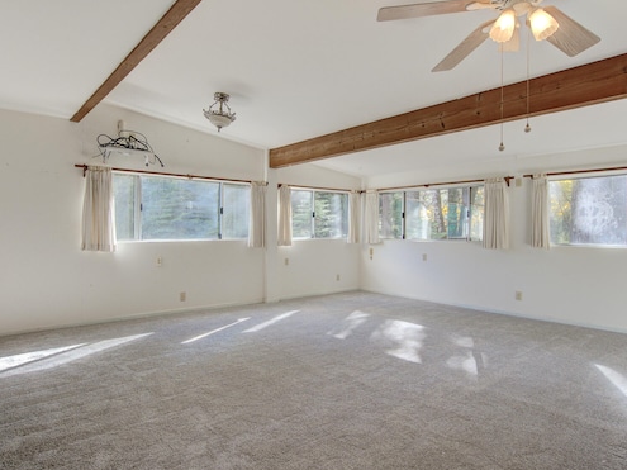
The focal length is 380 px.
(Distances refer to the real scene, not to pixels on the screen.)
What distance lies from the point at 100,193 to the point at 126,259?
886 millimetres

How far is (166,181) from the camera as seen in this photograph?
202 inches

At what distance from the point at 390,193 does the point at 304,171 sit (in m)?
1.69

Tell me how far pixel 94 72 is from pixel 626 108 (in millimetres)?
4857

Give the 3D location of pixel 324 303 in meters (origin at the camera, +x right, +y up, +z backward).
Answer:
(0.18, -1.10, -6.10)

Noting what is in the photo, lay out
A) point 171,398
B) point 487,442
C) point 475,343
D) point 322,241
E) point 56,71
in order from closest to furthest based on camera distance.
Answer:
point 487,442, point 171,398, point 56,71, point 475,343, point 322,241

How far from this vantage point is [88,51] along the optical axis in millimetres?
2806

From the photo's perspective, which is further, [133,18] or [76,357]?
[76,357]

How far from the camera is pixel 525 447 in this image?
217 centimetres

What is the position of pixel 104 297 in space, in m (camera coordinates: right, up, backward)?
(-2.62, -0.77, -4.65)

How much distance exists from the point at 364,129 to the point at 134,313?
375 cm

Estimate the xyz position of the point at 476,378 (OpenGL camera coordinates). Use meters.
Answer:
(1.33, -1.17, -3.14)

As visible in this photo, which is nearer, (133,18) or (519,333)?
(133,18)

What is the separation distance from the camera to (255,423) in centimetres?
235

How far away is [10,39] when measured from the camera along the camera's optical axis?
102 inches

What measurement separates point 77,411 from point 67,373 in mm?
776

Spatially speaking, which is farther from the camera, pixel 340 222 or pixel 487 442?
pixel 340 222

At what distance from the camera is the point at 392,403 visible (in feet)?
8.74

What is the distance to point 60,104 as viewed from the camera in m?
3.94

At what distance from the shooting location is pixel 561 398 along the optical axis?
110 inches

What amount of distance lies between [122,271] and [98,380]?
210cm

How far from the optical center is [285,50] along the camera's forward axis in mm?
2897

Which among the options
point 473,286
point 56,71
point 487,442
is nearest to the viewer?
point 487,442
